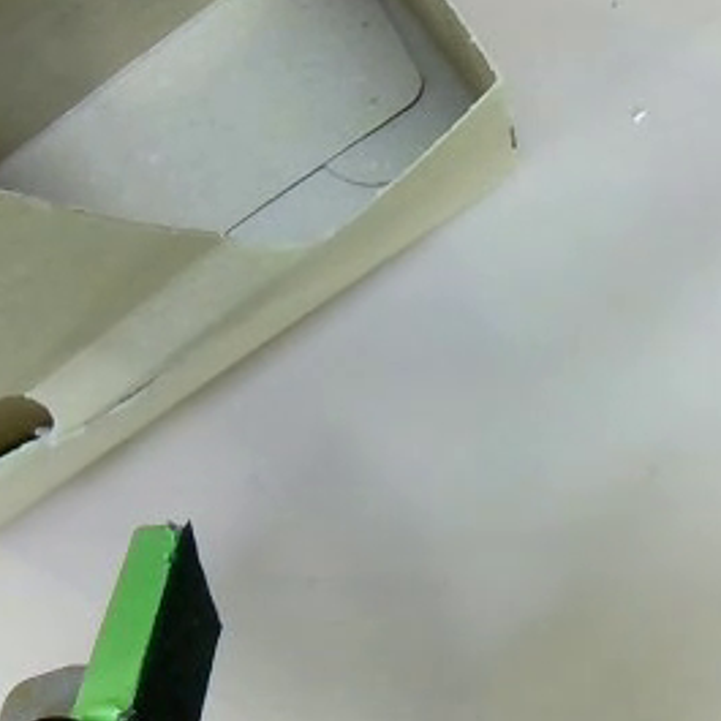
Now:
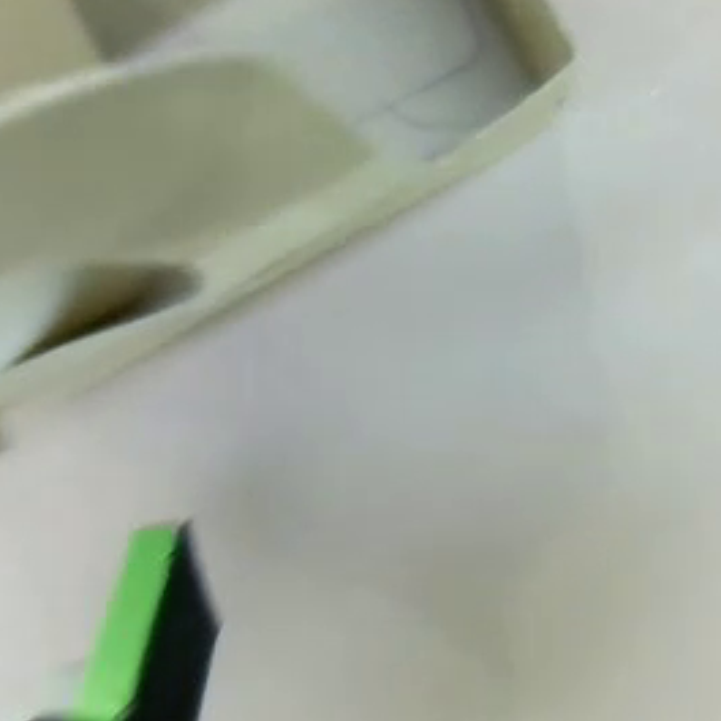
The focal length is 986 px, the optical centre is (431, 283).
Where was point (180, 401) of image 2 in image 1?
[119, 520]
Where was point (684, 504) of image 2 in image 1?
[711, 608]
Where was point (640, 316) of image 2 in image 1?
[641, 389]
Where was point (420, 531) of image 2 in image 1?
[399, 658]
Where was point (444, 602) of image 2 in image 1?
out of view
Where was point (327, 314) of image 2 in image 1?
[272, 412]
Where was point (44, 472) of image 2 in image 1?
out of view
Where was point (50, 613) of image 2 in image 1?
out of view
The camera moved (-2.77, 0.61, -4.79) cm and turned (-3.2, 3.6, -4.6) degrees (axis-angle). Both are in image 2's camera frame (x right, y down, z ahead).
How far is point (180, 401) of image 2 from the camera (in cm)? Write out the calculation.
Match in image 1: (119, 520)
Lens distortion: too large to triangulate
Depth by eye ≈ 30.2 cm
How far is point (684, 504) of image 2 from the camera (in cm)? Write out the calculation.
Match in image 1: (711, 608)
Lens distortion: too large to triangulate
Depth by eye ≈ 28.9 cm
